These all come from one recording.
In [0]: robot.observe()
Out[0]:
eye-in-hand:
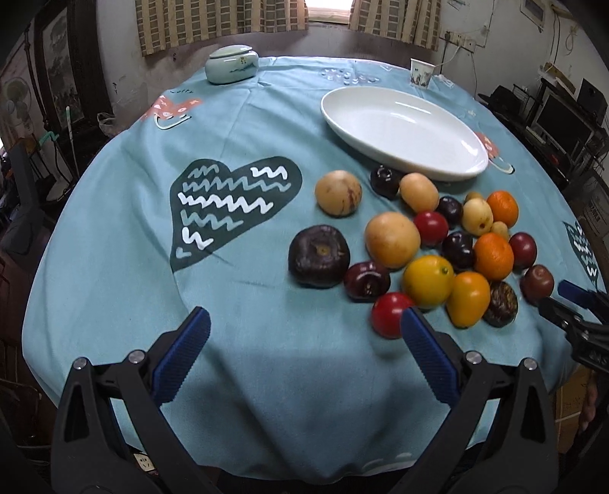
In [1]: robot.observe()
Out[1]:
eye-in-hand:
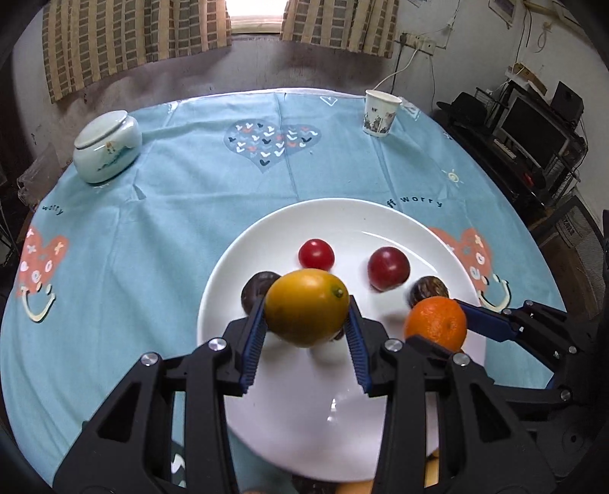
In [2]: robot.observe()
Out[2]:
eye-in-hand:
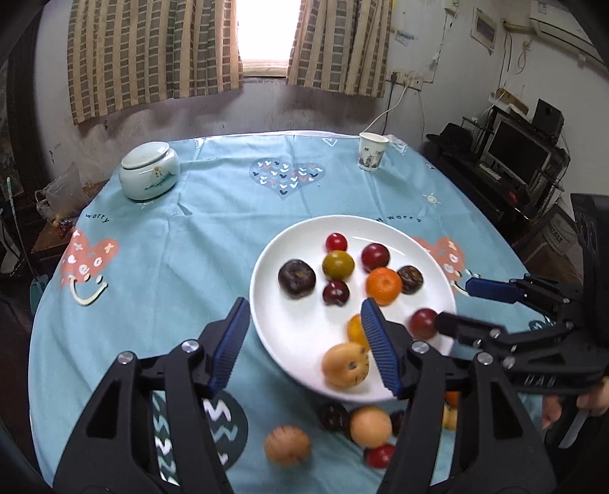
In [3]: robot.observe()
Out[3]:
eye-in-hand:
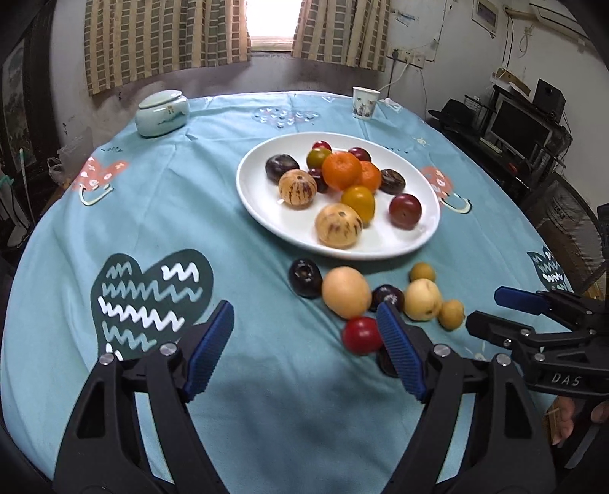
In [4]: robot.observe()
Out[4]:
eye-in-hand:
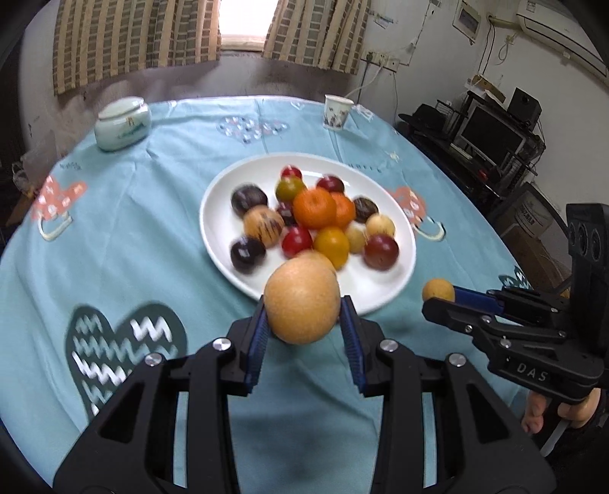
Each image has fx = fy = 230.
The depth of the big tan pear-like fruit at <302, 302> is 9.8 cm.
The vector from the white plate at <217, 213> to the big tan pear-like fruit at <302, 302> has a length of 19.3 cm.
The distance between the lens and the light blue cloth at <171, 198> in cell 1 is 26.1 cm.
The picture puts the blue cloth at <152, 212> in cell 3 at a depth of 24.8 cm.
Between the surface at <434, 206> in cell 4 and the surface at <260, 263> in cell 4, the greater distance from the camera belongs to the surface at <434, 206> in cell 4.
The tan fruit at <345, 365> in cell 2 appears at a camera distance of 18.9 cm.
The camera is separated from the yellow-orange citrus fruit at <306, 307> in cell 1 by 9.3 cm.
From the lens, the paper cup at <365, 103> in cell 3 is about 51.0 cm away.
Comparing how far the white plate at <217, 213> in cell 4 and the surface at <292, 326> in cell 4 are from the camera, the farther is the white plate at <217, 213> in cell 4.
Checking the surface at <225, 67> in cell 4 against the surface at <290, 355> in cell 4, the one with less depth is the surface at <290, 355> in cell 4.
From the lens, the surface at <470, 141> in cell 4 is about 115.8 cm away.
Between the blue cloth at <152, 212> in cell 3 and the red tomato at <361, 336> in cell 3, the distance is 27.0 cm.
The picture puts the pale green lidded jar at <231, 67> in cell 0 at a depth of 41.0 cm.
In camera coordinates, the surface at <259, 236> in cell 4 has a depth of 22.7 cm.
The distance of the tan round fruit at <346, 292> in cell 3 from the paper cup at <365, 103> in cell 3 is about 53.4 cm.
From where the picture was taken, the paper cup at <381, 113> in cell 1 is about 36.9 cm away.
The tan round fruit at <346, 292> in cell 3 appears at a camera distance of 17.0 cm.
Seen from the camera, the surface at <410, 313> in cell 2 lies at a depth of 27.0 cm.
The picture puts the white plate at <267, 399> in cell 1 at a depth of 14.6 cm.
